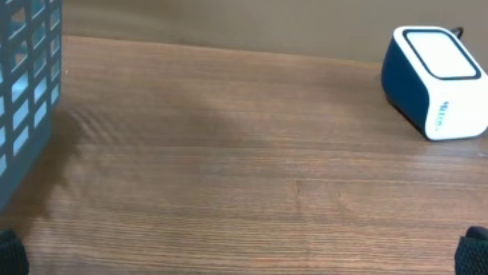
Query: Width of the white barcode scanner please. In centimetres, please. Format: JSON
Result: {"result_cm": 9.9}
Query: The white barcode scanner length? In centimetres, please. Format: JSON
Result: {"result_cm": 14.2}
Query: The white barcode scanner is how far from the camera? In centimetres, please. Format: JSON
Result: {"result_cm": 45.3}
